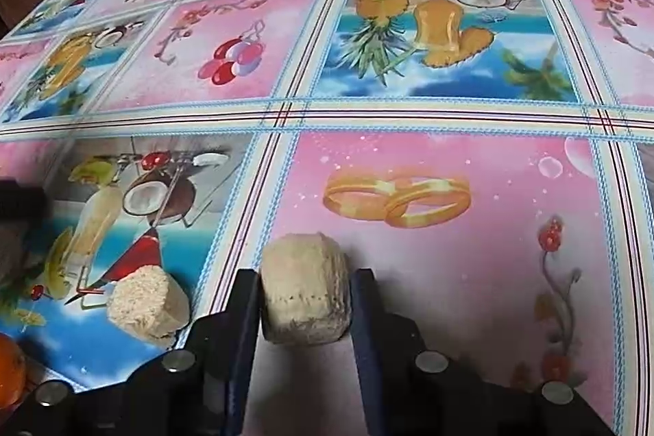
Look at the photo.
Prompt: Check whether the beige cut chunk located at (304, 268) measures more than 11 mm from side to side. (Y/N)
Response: Y

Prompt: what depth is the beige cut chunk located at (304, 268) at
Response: 114 mm

